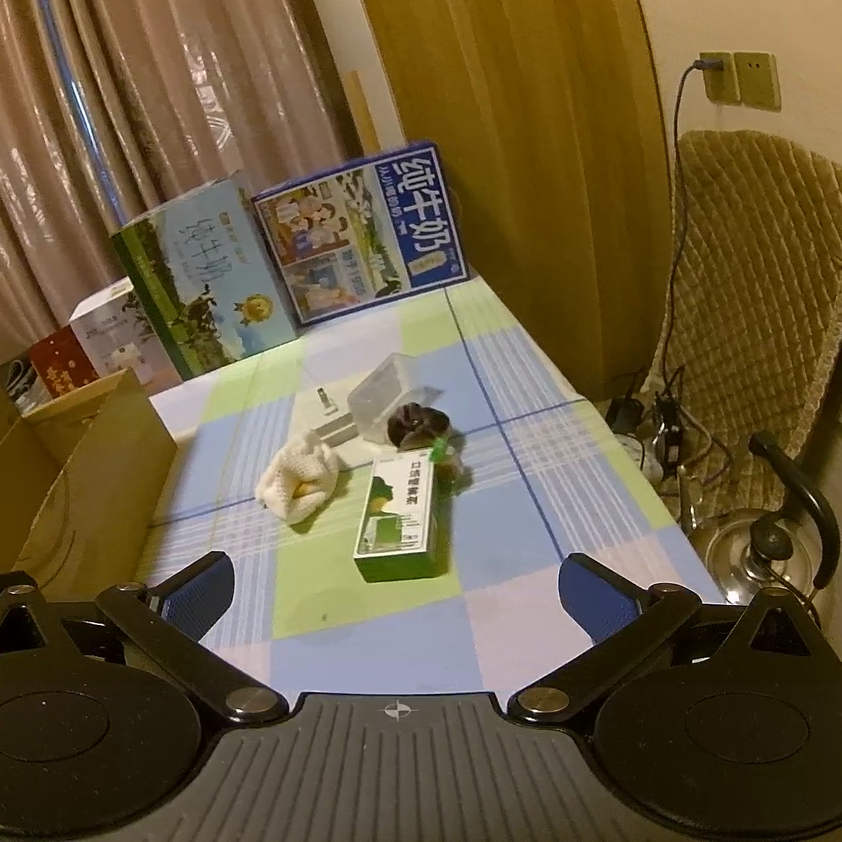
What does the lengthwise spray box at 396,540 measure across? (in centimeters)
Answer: roughly 5.8 centimeters
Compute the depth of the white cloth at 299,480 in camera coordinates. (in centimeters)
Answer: roughly 44.8 centimeters
